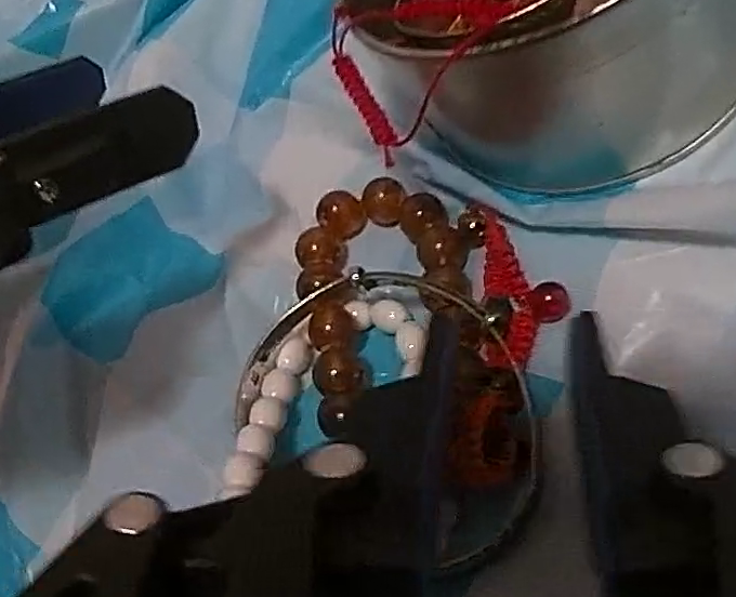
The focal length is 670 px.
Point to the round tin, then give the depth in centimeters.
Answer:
(599, 55), 10.7 centimeters

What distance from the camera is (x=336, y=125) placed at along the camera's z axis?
7.51 inches

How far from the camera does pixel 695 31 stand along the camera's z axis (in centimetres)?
10.6

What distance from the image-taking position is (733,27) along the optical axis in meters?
0.11

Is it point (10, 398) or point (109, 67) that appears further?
point (109, 67)

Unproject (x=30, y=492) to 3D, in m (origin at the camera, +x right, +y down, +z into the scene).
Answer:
(-0.099, 0.059, 0.171)

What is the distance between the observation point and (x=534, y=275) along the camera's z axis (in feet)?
0.46

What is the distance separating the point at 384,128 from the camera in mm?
131

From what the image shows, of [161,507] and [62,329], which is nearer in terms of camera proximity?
[161,507]

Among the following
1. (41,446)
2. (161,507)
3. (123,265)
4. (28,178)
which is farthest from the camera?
(123,265)

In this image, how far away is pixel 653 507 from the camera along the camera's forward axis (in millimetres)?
74

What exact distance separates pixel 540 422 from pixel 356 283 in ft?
0.18

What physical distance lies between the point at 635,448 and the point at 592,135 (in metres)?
0.07

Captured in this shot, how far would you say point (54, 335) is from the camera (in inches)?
7.48

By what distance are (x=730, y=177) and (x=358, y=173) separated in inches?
3.88

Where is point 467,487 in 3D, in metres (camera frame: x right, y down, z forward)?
(0.017, 0.035, 0.119)

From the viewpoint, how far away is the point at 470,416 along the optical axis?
121 millimetres

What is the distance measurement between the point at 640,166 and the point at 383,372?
7.2 cm
